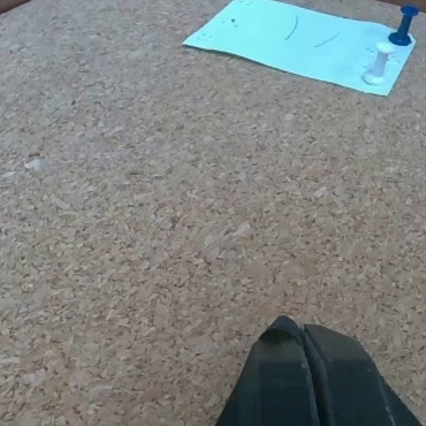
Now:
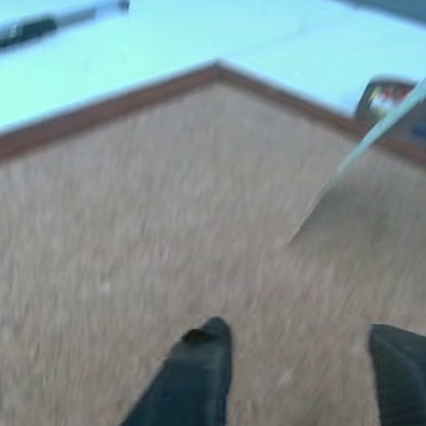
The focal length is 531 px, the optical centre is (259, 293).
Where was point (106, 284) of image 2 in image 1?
[35, 160]
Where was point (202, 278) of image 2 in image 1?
[143, 141]
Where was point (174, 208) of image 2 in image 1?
[108, 76]
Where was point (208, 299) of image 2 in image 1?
[152, 160]
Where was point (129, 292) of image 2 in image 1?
[61, 165]
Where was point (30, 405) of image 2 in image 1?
out of view
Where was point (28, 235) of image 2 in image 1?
out of view
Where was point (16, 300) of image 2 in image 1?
out of view
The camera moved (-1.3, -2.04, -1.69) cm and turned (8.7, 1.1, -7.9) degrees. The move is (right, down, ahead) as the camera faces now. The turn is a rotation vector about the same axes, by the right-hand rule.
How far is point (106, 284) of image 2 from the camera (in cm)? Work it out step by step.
Match in image 1: (35, 160)
Lens distortion: small
Corrected for the turn = (35, 160) rotated by (-8.7, -1.1, 7.9) degrees = (44, 213)
Shift in y = 213 - 284 = -71 px
Pixels from centre = 213 - 293 = -80 px
Depth = (focal length · move down - pixels from centre · move ahead) / shift = (531 · (-2.04) - (-80) · (-1.69)) / (-71) = (-1083.24 - 135.2) / (-71) = -1218.44 / (-71) = 17.2 cm
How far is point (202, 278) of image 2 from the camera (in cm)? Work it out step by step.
Match in image 1: (143, 141)
Lens distortion: small
Corrected for the turn = (143, 141) rotated by (-8.7, -1.1, 7.9) degrees = (152, 210)
Shift in y = 210 - 278 = -68 px
Pixels from centre = 210 - 293 = -83 px
Depth = (focal length · move down - pixels from centre · move ahead) / shift = (531 · (-2.04) - (-83) · (-1.69)) / (-68) = (-1083.24 - 140.27) / (-68) = -1223.51 / (-68) = 18.0 cm
